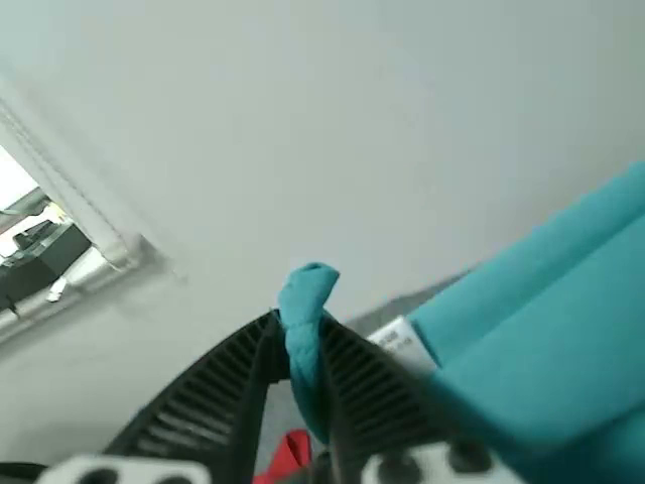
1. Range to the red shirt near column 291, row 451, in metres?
Approximately 0.531 metres.
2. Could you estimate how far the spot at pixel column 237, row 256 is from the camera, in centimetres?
The spot at pixel column 237, row 256 sits about 59.8 centimetres away.
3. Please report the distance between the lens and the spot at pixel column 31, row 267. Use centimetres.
I'd estimate 57.5 centimetres.
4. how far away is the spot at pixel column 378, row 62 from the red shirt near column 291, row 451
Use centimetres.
Close to 44.5 centimetres.
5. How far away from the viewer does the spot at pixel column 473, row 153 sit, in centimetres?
Looks like 53.3 centimetres.
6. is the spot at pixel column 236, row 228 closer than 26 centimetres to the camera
no
